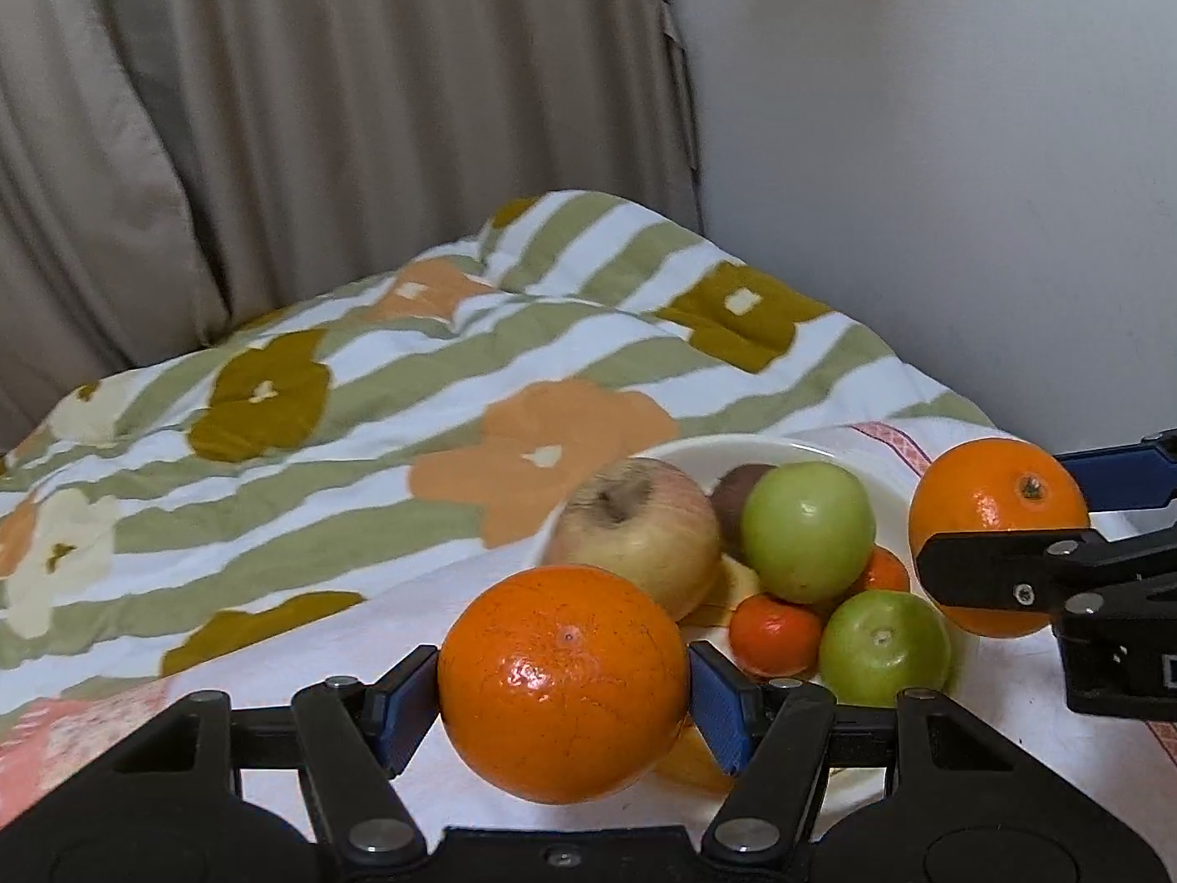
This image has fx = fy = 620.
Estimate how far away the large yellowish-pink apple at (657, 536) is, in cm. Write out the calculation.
Physical span ≈ 6.8 cm
Edge pixels: (568, 500), (719, 561)
Apparent span = sqrt((719 - 568)^2 + (561 - 500)^2) = 163 px
Depth = focal length * physical span / apparent span = 620 * 6.8 / 163 = 25.9 cm
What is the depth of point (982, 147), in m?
0.57
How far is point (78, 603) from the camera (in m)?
0.61
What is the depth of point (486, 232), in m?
1.11
